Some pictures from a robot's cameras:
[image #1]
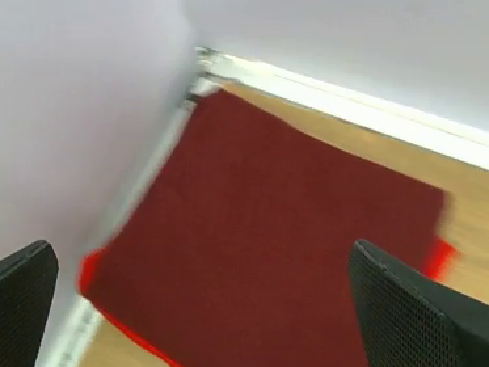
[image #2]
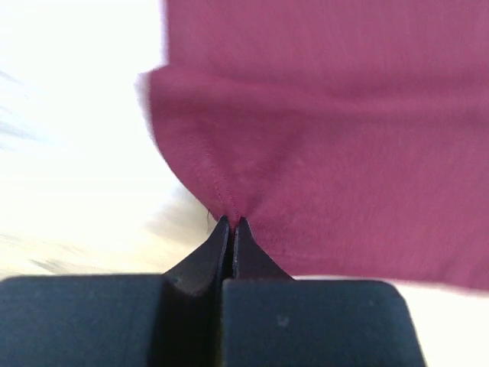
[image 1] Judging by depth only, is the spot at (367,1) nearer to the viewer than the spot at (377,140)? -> yes
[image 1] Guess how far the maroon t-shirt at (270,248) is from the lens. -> about 0.437 m
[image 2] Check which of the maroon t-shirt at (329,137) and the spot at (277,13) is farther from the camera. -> the maroon t-shirt at (329,137)
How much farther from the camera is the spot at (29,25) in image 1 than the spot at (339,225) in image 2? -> 0.154 m
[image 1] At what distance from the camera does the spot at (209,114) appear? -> about 0.494 m
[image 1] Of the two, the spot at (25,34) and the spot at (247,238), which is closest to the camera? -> the spot at (25,34)
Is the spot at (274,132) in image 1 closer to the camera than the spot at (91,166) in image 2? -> no
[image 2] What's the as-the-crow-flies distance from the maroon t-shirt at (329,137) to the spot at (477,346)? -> about 0.190 m
